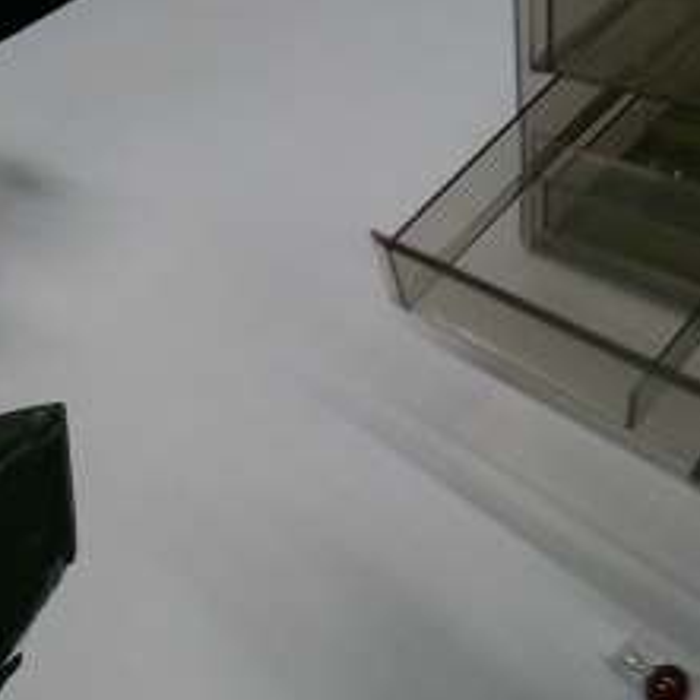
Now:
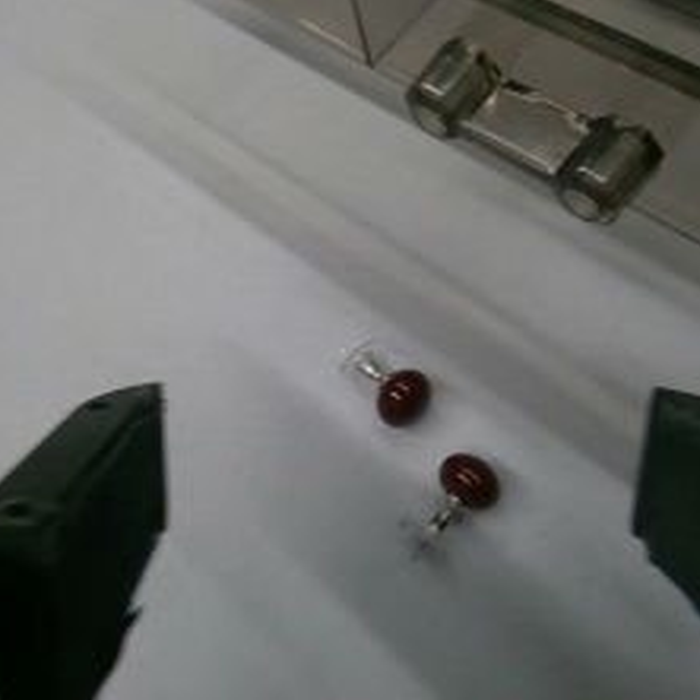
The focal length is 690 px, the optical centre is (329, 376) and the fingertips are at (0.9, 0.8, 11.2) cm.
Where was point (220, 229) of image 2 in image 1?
[478, 529]
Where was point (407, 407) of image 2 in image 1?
[672, 698]
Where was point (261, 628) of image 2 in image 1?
out of view
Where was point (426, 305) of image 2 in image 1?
[667, 606]
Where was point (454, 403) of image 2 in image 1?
out of view
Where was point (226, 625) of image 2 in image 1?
out of view
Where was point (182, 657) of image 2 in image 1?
out of view
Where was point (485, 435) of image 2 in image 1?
out of view
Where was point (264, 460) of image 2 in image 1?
out of view
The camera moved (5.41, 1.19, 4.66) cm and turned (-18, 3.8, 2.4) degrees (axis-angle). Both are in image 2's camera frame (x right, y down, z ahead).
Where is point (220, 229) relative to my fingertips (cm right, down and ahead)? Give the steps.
Same point in image 1: (478, 529)
Lens distortion: small
Without the rotation = (478, 529) rotated by (18, -3.8, -2.4) degrees = (430, 304)
Parallax in x = 430 − 220 = 210 px
Pixels from centre = 430 − 329 = 101 px
Depth = (focal length × move right − pixels from centre × move ahead) / parallax = (690 × 5.41 − 101 × 4.66) / 210 = (3732.9 − 470.66) / 210 = 3262.24 / 210 = 15.5 cm
Right of the camera = (x − centre x) × depth / focal length = (220 − 329) × 15.5 / 690 = -2.4 cm
Down from the camera = (y − centre y) × depth / focal length = (229 − 376) × 15.5 / 690 = -3.3 cm
From the fingertips = (right, down, depth) − fingertips = (-2.4, -3.3, 15.5) − (0.9, 0.8, 11.2) = (-3.3, -4.1, 4.3) cm
Would closing now pinch that exact spot? no
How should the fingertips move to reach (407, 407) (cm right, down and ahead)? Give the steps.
Same point in image 1: (672, 698)
Lens distortion: small
Without the rotation = (672, 698) rotated by (18, -3.8, -2.4) degrees = (598, 444)
Parallax in x = 598 − 407 = 191 px
Pixels from centre = 598 − 329 = 269 px
Depth = (focal length × move right − pixels from centre × move ahead) / parallax = (690 × 5.41 − 269 × 4.66) / 191 = (3732.9 − 1253.54) / 191 = 2479.36 / 191 = 13.0 cm
Right of the camera = (x − centre x) × depth / focal length = (407 − 329) × 13.0 / 690 = 1.5 cm
Down from the camera = (y − centre y) × depth / focal length = (407 − 376) × 13.0 / 690 = 0.6 cm
From the fingertips = (right, down, depth) − fingertips = (1.5, 0.6, 13.0) − (0.9, 0.8, 11.2) = (0.6, -0.2, 1.8) cm
Would closing now pinch that exact spot? no
